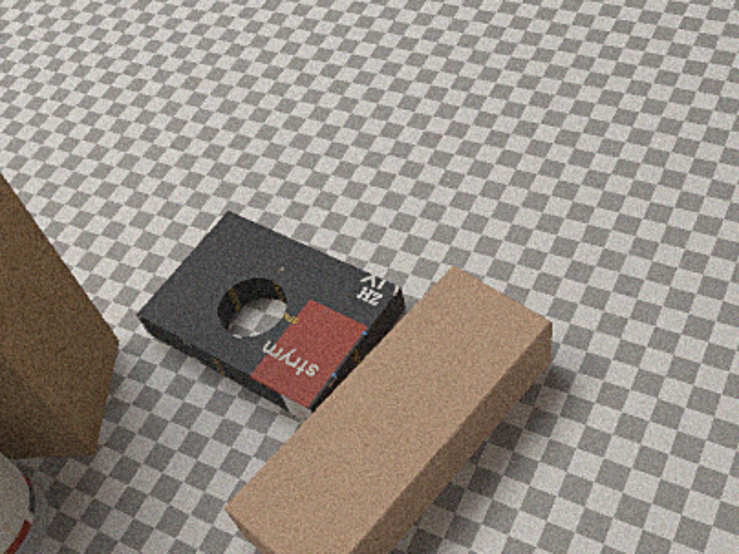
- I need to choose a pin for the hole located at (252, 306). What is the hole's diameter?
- 3.8 centimeters
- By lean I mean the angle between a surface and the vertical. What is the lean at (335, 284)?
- 90°
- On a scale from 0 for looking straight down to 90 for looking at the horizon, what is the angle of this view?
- 38°
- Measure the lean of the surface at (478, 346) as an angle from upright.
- 90°
